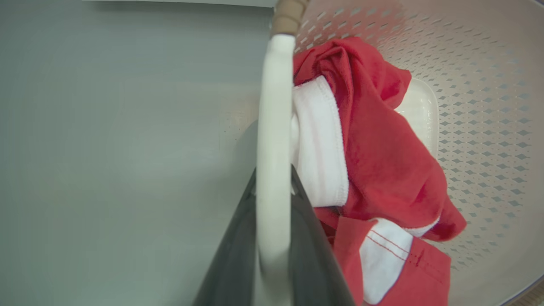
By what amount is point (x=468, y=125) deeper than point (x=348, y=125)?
Roughly 10.1 cm.
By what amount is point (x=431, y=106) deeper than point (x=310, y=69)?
Roughly 12.7 cm.
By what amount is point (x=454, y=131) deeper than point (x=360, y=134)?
Roughly 11.4 cm.
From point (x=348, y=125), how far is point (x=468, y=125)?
Roughly 20.8 cm.
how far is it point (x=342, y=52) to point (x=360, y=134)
Roughly 5.4 cm.
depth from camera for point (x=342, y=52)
Roughly 13.2 cm.
